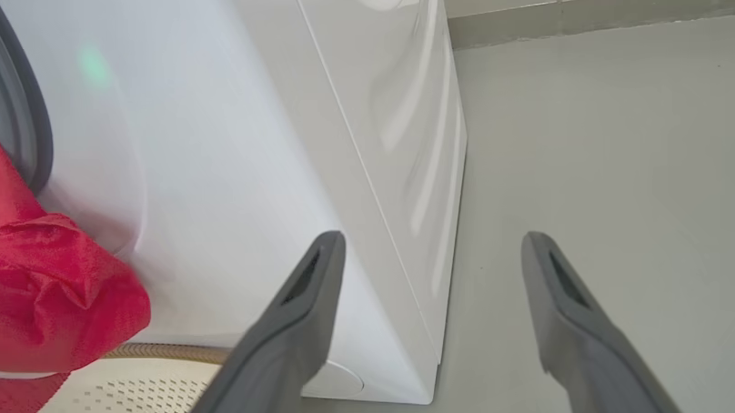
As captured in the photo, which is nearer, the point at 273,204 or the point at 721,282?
the point at 273,204

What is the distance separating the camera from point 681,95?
64.1 cm

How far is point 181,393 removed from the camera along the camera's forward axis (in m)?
0.475

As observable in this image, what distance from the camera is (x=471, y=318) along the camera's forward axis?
0.505m

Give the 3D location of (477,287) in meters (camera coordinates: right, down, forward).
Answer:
(0.133, 0.099, 0.529)

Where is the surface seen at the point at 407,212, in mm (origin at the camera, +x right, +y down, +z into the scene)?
(34, 5, 366)

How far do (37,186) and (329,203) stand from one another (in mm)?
217

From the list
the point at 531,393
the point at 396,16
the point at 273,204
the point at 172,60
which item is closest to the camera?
the point at 172,60

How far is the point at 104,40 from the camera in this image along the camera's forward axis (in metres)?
0.191

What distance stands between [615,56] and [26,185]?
850 mm

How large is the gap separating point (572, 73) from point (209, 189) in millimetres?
719

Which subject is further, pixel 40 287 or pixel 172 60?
pixel 40 287

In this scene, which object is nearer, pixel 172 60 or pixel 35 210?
pixel 172 60

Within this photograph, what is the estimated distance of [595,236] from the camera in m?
0.526

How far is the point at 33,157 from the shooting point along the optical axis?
29.5 centimetres

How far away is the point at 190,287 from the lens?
341mm

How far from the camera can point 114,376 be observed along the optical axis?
1.551 ft

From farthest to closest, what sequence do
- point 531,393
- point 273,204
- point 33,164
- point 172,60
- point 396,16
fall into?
point 531,393
point 396,16
point 33,164
point 273,204
point 172,60

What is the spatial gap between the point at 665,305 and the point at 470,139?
1.240 ft

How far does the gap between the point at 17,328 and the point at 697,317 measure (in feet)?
1.841

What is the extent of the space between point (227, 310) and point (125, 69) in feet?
0.687

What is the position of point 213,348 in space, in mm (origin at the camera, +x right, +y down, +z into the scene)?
(-131, 123, 409)

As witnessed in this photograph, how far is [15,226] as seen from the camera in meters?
0.307
